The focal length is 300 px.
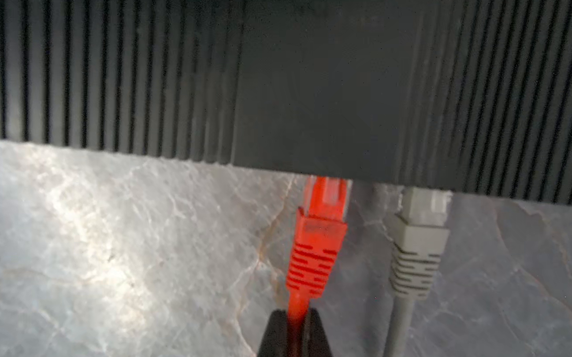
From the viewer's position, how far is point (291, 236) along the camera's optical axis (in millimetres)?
101

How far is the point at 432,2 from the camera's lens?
0.060m

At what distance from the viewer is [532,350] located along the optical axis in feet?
0.389

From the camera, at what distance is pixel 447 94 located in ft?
0.213

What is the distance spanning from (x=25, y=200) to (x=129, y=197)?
31mm

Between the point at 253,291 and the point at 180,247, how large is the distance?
0.093ft

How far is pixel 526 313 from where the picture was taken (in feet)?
0.376

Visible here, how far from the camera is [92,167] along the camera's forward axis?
0.092 meters

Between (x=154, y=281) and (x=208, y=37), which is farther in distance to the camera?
(x=154, y=281)

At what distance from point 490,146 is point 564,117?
18 mm

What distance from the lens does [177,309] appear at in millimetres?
104

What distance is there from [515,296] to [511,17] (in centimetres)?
9.7

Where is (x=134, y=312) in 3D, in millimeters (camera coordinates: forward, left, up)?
(103, 50, -42)

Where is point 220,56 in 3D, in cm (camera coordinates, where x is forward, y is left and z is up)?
(6.0, 1.4, 2.4)

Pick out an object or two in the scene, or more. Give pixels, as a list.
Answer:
- switch (119,54)

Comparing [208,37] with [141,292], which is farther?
[141,292]

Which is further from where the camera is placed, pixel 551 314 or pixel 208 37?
pixel 551 314

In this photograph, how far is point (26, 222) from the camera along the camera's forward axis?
94 millimetres
